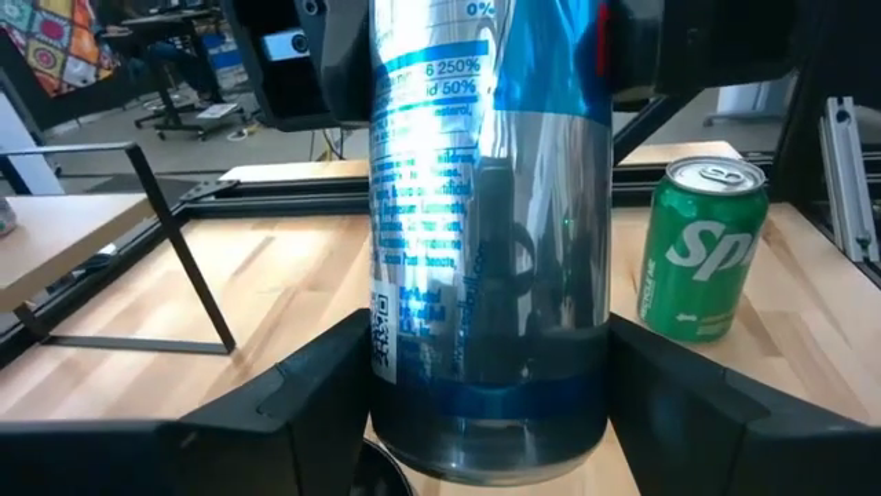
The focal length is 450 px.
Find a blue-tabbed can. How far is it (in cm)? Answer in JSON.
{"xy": [490, 137], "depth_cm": 7.8}
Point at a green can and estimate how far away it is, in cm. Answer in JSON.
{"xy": [710, 199], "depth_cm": 26.1}
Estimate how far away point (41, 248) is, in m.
0.24
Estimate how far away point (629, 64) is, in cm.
8.2
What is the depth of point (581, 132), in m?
0.08
